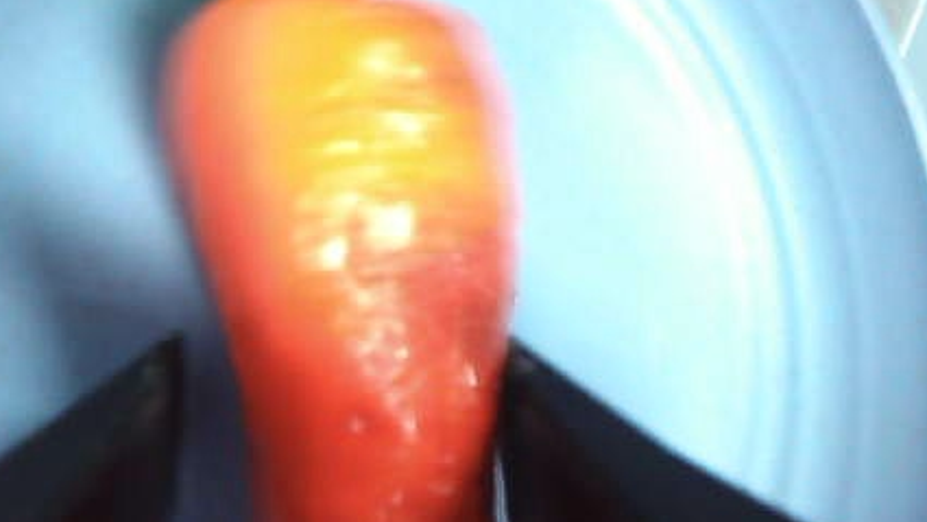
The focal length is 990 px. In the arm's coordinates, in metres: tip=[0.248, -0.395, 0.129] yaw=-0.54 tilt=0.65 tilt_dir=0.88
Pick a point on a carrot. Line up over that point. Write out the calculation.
Carrot: at (356, 300)
Going straight down, the gripper lands at: (338, 367)
Error right in the image: about 0.000 m
Error up in the image: about 0.006 m
Image right, in the arm's axes = (cos(yaw), sin(yaw)) = (cos(-0.54), sin(-0.54)) = (0.858, -0.514)
Image up, in the arm's axes = (-sin(yaw), cos(yaw)) = (0.514, 0.858)
Move = error right * image right + error up * image up = 0.000 * (0.858, -0.514) + 0.006 * (0.514, 0.858) = (0.003, 0.005) m
Goal = tip + move = (0.248, -0.395) + (0.003, 0.005) = (0.251, -0.390) m
Distance to move = sqrt(0.003^2 + 0.005^2) = 0.006 m
Already lined up (within 0.02 m)? 0.006 < 0.02, so yes
